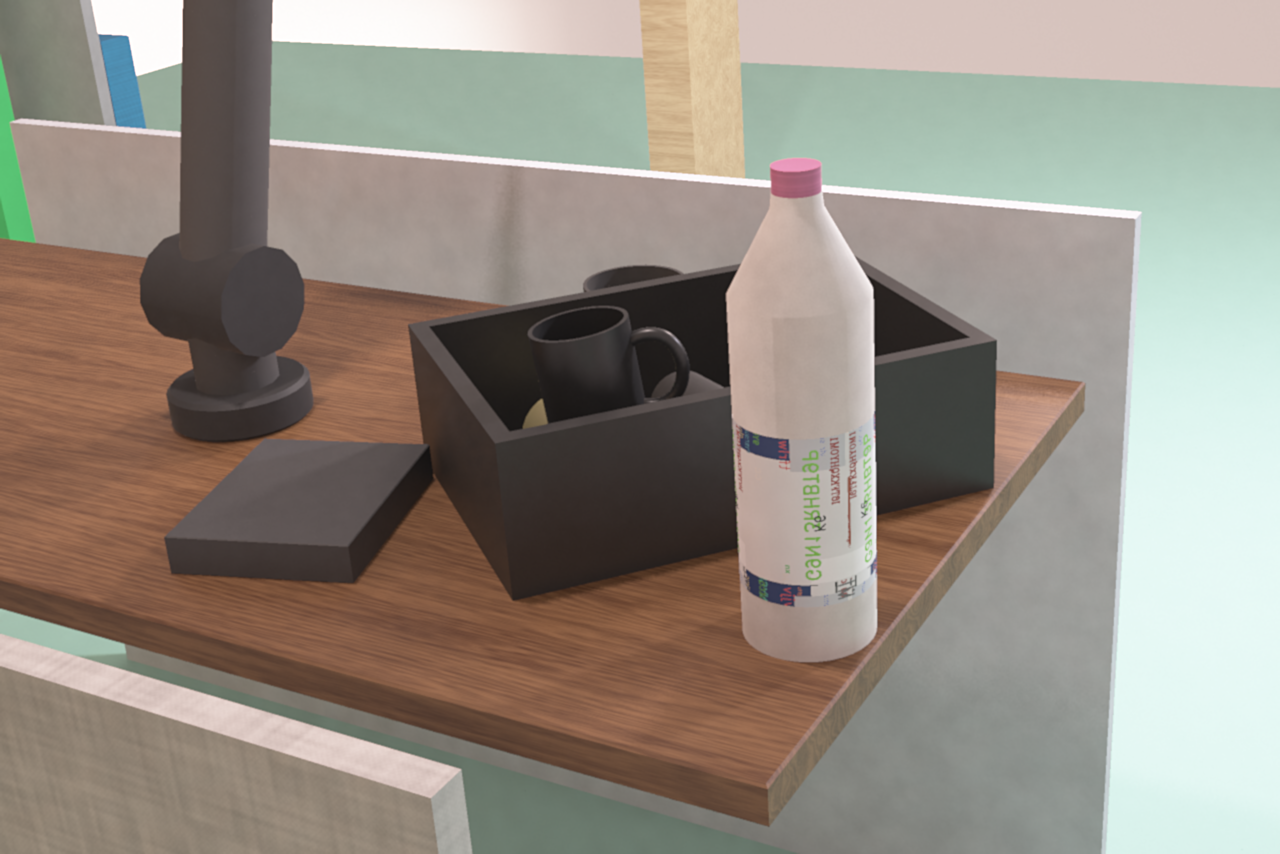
Of the pair the box at (301, 511) and the bottle at (803, 429), the one farther out is the box.
Between pixel (268, 382) and the mug at (596, 362), the lens is nearest to the mug at (596, 362).
The actual distance between the bottle at (803, 429) and the box at (301, 511) is close to 0.43 meters.
Depth-wise, of pixel (427, 465) and pixel (817, 496), the nearer is pixel (817, 496).
Along the camera's viewing axis, pixel (391, 333) is 1.68 meters out.
Between pixel (1072, 351) and pixel (622, 515), the one that comes first in depth is pixel (622, 515).
The real-world distance between the mug at (596, 362) and pixel (391, 333) is approximately 0.55 meters.
